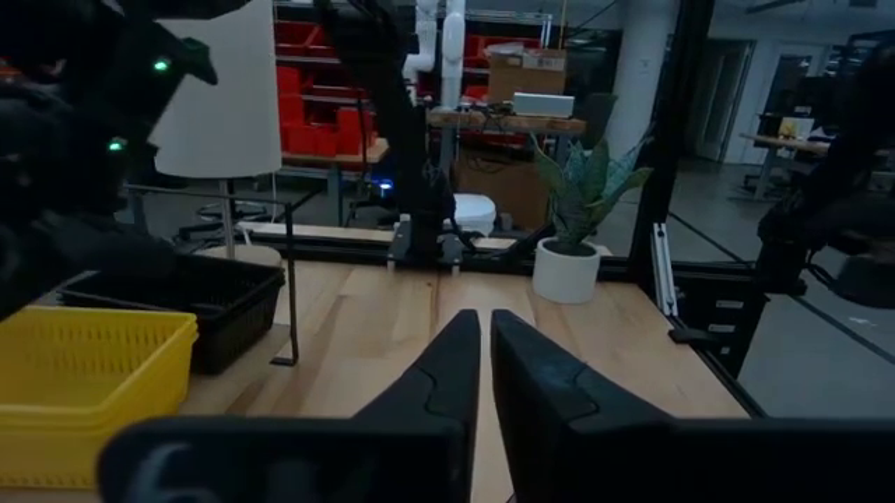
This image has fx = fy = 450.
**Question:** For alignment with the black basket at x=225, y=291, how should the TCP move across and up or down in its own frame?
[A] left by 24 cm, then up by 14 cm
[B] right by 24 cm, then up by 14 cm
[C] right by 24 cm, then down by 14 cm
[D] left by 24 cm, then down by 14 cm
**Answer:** D

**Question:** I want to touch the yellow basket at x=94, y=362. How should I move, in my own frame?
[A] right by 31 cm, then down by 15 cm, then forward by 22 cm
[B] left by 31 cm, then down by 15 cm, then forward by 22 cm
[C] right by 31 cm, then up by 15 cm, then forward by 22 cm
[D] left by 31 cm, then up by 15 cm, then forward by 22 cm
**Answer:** B

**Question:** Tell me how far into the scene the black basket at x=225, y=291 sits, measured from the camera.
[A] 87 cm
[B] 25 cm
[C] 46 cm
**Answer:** C

